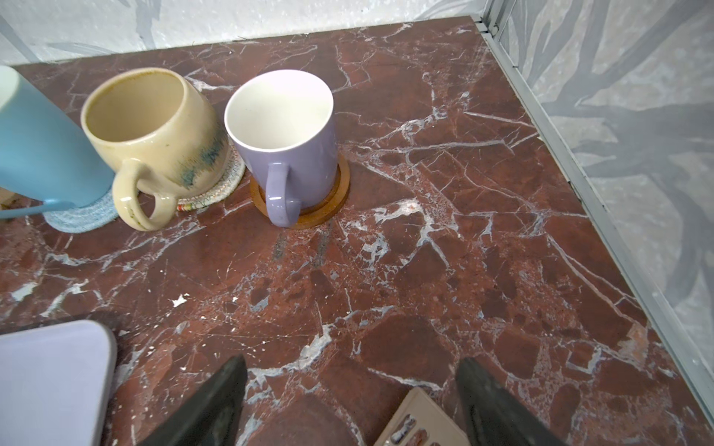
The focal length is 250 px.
How far does the arm still need to advance before the fingertips are even with the light blue mug at (53, 168)? A rough figure will do. Answer: 17 centimetres
What's the camera's distance to the brown coaster at (313, 216)? A rough figure will do. Answer: 25 centimetres
What's the move from fingertips to the lavender-grey mug at (279, 109), per gripper axis? A rough figure will do. Answer: left by 6 centimetres, up by 7 centimetres, forward by 20 centimetres
Which vertical adjustment, up or down in the camera picture, aims the jaws straight at the light blue mug at (53, 168)? Answer: up
Which way is the brown coaster at (313, 216) from the fingertips, left or right, and how far? A rough figure will do. Answer: left by 3 centimetres
how much to nudge the hand left or right for the light blue mug at (53, 168)
A rough figure will do. Answer: left by 27 centimetres
